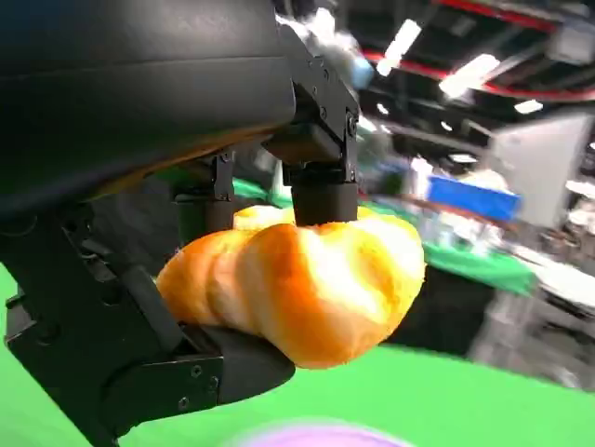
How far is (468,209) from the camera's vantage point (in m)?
0.954

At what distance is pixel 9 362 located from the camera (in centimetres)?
25.8

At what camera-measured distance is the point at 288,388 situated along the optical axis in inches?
12.32

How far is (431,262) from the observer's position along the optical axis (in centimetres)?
83.0

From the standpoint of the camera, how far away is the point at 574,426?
0.365m

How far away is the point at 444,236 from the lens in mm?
906

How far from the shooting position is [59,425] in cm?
21.8

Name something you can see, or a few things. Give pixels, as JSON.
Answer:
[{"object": "bread", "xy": [301, 289]}]

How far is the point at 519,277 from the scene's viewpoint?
845 millimetres
